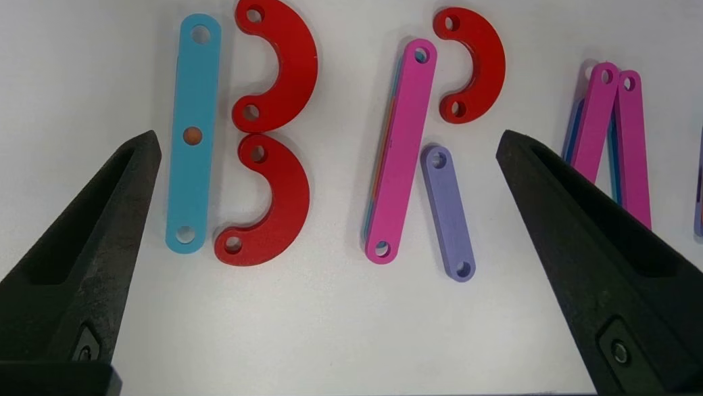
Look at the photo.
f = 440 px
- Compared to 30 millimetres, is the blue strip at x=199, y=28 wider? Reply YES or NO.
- NO
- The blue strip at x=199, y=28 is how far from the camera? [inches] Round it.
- That's 9 inches.
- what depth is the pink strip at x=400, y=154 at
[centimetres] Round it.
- Depth: 25 centimetres.
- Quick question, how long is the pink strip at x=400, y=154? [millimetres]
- 131 millimetres, roughly.
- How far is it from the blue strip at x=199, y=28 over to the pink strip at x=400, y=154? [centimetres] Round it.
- 13 centimetres or so.
